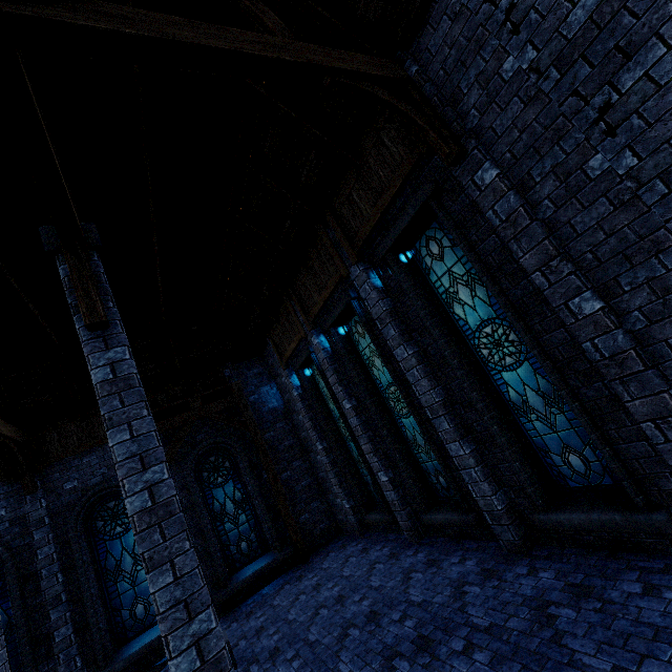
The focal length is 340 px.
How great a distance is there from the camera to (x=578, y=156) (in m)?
3.45

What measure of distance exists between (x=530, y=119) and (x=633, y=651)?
17.6ft

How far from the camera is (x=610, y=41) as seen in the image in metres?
3.03

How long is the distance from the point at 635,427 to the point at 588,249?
2.13 m

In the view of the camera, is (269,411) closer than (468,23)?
No

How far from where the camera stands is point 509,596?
457 centimetres

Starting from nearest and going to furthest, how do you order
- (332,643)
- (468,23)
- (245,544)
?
(468,23), (332,643), (245,544)

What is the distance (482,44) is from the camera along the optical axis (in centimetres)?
390

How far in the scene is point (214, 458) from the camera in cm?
1156

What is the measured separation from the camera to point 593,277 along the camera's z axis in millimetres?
3617

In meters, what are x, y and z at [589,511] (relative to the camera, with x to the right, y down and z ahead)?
(3.36, 2.33, 4.45)

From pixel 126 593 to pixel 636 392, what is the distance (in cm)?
1248

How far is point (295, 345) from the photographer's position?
410 inches

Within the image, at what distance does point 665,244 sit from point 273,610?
10.1 meters

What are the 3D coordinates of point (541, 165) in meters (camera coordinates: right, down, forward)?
(2.28, -1.90, 3.74)

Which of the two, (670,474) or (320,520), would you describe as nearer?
(670,474)

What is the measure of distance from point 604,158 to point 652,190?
21.1 inches

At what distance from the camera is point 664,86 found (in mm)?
2842

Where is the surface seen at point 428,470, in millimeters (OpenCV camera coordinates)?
(2079, 3018, 7516)

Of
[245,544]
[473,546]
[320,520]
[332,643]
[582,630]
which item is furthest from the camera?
[320,520]

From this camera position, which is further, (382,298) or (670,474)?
(382,298)

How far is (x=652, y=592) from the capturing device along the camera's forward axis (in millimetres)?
3566

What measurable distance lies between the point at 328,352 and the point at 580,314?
6145mm
